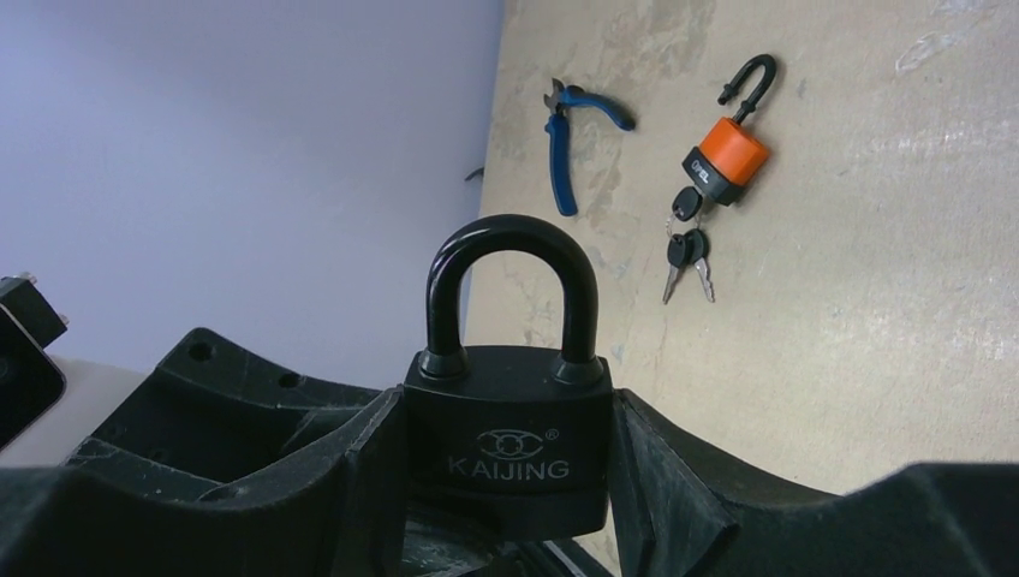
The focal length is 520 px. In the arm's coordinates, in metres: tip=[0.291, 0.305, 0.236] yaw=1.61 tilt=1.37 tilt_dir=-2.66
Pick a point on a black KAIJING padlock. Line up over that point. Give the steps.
Black KAIJING padlock: at (506, 445)
Spot straight below the gripper: (932, 407)
Offset right in the picture ≈ 0.018 m, ignoring height (the point only appears left of the landing spot because of the viewpoint)
Offset up in the picture ≈ -0.016 m
Picture right, in the arm's axes = (cos(yaw), sin(yaw)) = (cos(1.61), sin(1.61)) = (-0.039, 0.999)
Picture up, in the arm's axes = (-sin(yaw), cos(yaw)) = (-0.999, -0.039)
Move = offset right · picture right + offset up · picture up = 0.018 · (-0.039, 0.999) + (-0.016) · (-0.999, -0.039) = (0.015, 0.019) m
Target = tip + move = (0.291, 0.305) + (0.015, 0.019) = (0.306, 0.324) m
Length of the move = √(0.015² + 0.019²) = 0.024 m
Lined up to begin with (within 0.02 m)? 0.024 ≥ 0.02, so no
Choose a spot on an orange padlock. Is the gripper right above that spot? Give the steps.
Orange padlock: at (723, 161)
Spot straight below the gripper: (932, 407)
Offset right in the picture ≈ -0.074 m
Offset up in the picture ≈ 0.157 m
Picture right, in the arm's axes = (cos(yaw), sin(yaw)) = (cos(1.61), sin(1.61)) = (-0.039, 0.999)
Picture up, in the arm's axes = (-sin(yaw), cos(yaw)) = (-0.999, -0.039)
Move = offset right · picture right + offset up · picture up = -0.074 · (-0.039, 0.999) + 0.157 · (-0.999, -0.039) = (-0.154, -0.080) m
Target = tip + move = (0.291, 0.305) + (-0.154, -0.080) = (0.137, 0.225) m
Length of the move = √((-0.154)² + (-0.080)²) = 0.174 m
Lined up (within 0.02 m)? 0.174 ≥ 0.02, so no
